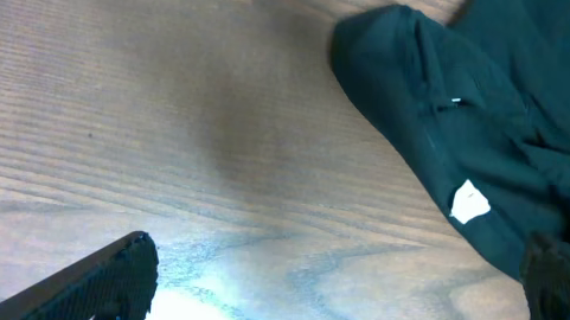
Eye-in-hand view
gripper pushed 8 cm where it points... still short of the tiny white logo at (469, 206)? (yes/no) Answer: Yes
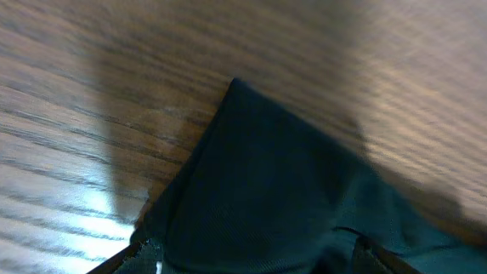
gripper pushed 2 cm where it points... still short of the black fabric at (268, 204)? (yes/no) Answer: Yes
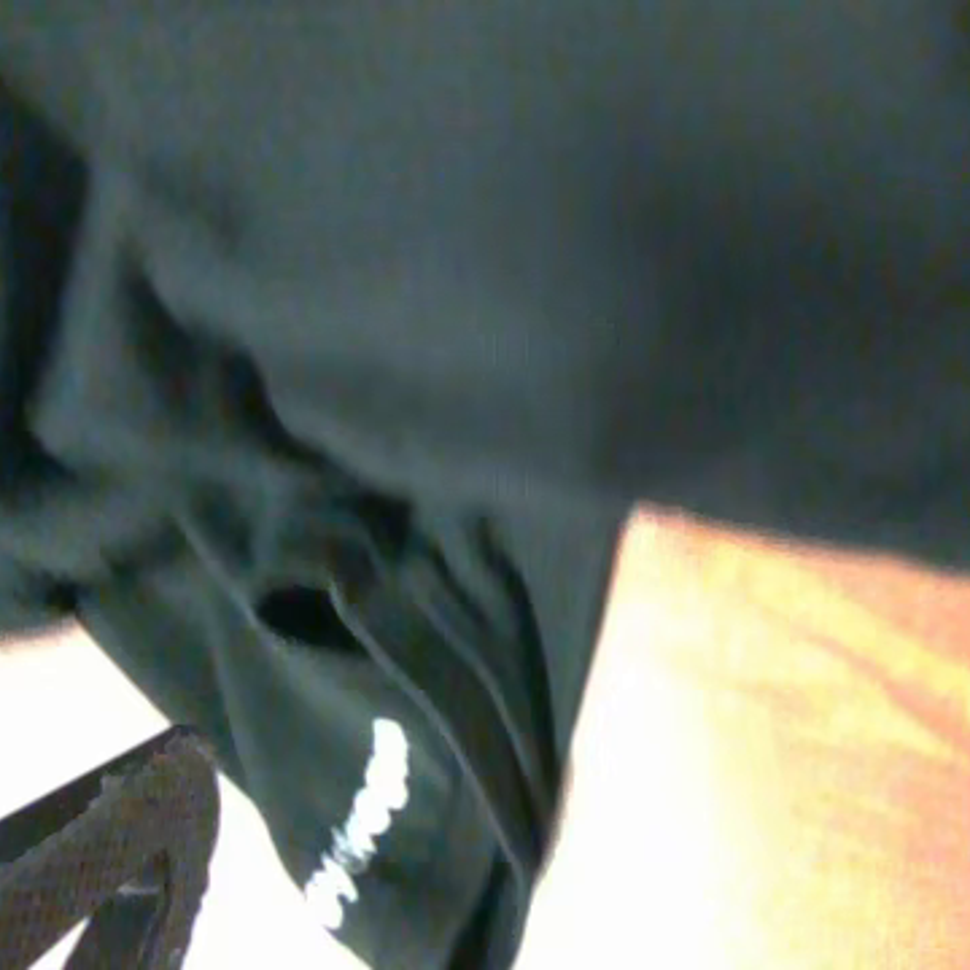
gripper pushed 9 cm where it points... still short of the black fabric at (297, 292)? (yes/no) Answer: Yes
